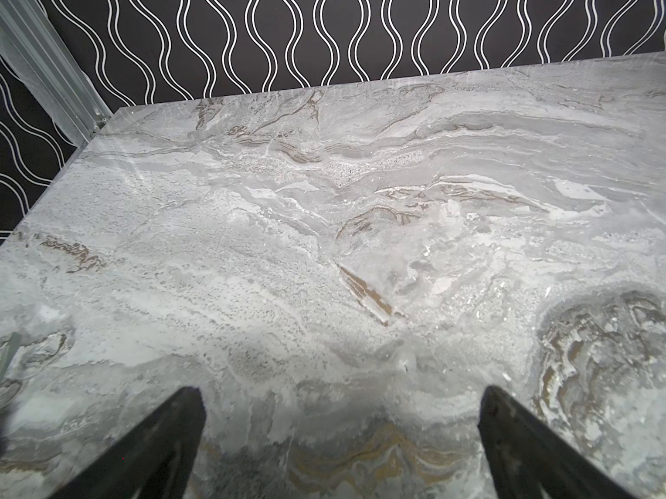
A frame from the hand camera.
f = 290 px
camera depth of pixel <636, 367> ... 6 inches
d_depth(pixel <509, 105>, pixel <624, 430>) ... 7 inches
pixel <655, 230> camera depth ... 7 inches
